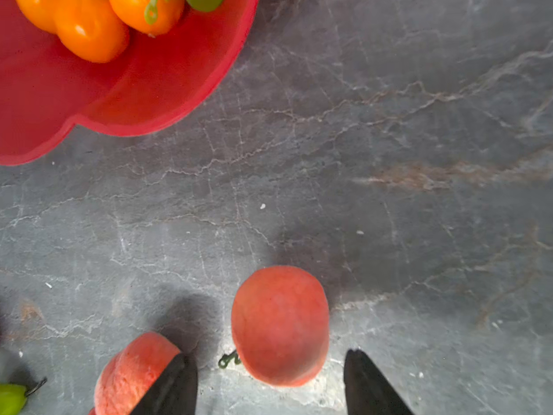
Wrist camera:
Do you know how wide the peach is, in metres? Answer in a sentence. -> It's about 0.037 m across.
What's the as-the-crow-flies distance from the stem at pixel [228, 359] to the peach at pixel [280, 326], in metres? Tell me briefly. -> About 0.064 m apart.
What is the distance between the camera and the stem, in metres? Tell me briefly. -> 0.152 m or so.
